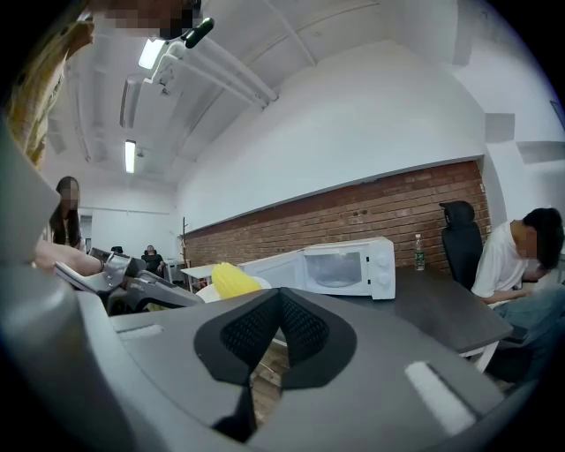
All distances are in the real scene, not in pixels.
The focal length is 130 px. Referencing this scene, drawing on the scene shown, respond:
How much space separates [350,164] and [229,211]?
1505 mm

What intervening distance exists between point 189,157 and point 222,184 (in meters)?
1.77

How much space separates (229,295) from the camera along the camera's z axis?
0.18 meters

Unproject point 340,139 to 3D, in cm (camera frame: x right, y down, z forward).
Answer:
(45.6, -68.0, 91.0)

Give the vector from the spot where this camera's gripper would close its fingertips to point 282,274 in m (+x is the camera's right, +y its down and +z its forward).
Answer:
(0.003, 0.169, 0.455)

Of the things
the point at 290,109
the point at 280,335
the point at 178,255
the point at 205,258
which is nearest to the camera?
the point at 280,335

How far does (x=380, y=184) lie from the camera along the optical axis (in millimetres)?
854

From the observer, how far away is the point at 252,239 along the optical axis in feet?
5.31

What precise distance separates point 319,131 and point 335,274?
114.4cm

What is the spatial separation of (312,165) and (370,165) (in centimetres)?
44.7

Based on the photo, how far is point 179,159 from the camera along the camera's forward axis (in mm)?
2525

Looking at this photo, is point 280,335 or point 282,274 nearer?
point 280,335

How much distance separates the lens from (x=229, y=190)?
67.45 inches

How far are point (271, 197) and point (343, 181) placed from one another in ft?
2.23

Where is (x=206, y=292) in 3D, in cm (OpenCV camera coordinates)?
(-14.1, 12.6, 21.0)

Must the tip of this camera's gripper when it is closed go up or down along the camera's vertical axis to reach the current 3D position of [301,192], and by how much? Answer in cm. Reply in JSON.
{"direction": "up", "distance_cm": 31.8}

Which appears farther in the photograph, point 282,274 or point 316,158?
point 316,158

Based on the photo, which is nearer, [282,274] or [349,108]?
[282,274]

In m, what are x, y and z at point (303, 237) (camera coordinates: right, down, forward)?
(0.188, 0.127, 1.225)

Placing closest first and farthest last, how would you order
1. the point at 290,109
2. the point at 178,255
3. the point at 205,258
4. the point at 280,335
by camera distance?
the point at 280,335
the point at 290,109
the point at 205,258
the point at 178,255

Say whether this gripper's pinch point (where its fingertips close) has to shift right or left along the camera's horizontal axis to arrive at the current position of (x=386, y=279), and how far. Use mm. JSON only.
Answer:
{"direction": "right", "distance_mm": 416}

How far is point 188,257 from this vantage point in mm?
3066

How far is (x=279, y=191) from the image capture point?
123.6 cm

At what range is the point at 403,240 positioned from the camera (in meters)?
0.76

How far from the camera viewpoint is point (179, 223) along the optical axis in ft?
10.49

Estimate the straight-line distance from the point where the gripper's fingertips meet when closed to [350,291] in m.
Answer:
0.60

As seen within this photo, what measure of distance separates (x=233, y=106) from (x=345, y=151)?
6.156ft
